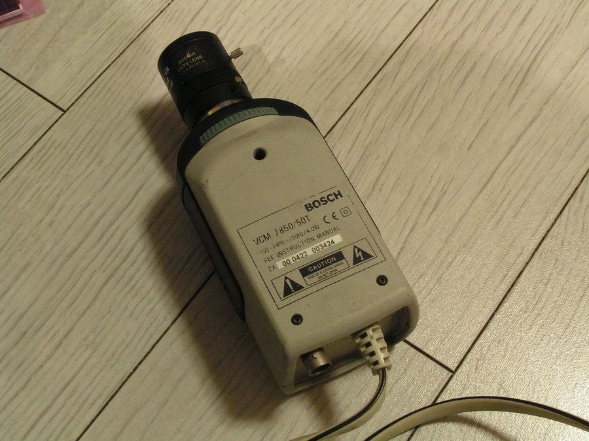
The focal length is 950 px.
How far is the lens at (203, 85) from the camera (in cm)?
45.5
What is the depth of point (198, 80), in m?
0.438
